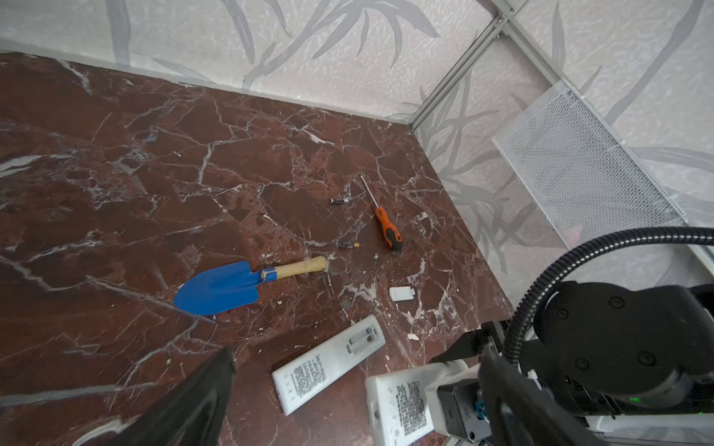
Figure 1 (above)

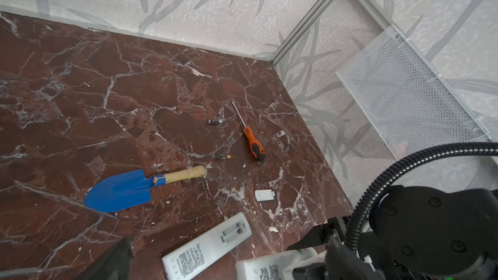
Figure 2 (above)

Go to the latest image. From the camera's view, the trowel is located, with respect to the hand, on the left.
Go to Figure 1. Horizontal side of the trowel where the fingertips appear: right
